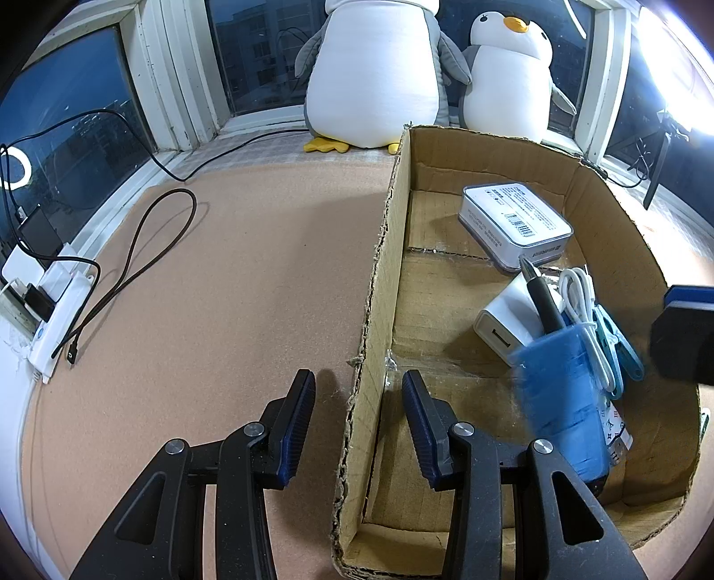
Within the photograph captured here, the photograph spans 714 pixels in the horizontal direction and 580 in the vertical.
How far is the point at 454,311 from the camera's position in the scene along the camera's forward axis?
15.5cm

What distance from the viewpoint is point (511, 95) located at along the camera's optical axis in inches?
8.55

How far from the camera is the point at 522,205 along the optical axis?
0.548 ft

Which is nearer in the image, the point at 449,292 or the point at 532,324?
the point at 532,324

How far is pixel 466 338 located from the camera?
0.473 ft

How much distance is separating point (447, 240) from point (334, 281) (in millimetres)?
85

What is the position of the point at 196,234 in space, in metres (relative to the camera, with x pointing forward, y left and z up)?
(0.223, 0.153, 0.067)

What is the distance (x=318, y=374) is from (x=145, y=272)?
200 mm

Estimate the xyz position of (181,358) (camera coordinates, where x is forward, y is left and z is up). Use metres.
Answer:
(0.151, 0.116, -0.035)

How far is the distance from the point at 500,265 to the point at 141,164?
54.2 cm

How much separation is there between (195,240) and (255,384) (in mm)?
158

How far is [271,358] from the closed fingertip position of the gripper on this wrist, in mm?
53

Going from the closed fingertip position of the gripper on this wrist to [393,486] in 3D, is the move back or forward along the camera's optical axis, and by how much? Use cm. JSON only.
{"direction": "back", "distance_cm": 2.6}

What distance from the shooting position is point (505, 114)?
0.783ft

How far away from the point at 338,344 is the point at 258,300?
63mm

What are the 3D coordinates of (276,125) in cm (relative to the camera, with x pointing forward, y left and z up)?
(37.7, 13.6, 30.2)

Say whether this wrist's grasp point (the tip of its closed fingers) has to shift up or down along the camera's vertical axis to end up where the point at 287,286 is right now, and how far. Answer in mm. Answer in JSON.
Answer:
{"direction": "up", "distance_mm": 47}

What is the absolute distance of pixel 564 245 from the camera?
158 mm

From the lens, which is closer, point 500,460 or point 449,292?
point 500,460

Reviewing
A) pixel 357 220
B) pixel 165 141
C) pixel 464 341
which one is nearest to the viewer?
pixel 464 341

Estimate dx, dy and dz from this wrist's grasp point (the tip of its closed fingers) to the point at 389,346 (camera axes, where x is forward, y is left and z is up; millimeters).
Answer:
(8, -16, 14)

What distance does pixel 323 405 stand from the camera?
0.438 feet

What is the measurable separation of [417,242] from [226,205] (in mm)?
194

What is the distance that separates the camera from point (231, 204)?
0.244 m

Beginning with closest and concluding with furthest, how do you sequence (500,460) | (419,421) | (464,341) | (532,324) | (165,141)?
(500,460) < (419,421) < (532,324) < (464,341) < (165,141)

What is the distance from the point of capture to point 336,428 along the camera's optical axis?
127 mm

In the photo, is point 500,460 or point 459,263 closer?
point 500,460
